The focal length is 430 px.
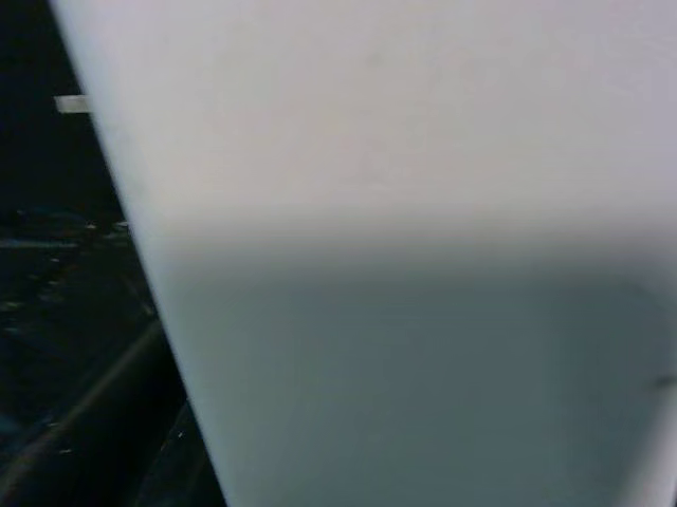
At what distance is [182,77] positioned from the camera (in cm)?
5.9

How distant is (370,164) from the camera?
0.062 metres

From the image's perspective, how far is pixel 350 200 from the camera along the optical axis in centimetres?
6.6

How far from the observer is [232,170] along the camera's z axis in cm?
6.5

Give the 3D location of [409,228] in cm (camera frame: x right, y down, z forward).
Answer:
(0.9, -0.4, 6.1)

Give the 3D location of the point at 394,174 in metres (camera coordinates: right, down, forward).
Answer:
(0.007, -0.011, 0.061)

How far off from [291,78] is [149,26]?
0.062ft

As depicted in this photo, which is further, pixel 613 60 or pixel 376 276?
pixel 376 276

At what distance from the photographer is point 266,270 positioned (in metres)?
0.068

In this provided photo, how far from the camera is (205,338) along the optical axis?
6.0cm

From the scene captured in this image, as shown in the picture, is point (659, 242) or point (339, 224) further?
point (339, 224)

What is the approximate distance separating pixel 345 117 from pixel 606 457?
0.062 meters

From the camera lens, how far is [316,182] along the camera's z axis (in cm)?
6.5

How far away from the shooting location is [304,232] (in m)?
0.068

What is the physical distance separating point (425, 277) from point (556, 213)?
0.055 feet

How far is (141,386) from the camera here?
0.071 meters

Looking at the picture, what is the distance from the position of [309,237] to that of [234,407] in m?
0.029

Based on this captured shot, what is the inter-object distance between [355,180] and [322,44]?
0.063 ft

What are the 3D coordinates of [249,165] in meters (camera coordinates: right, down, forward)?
(-0.015, -0.014, 0.065)
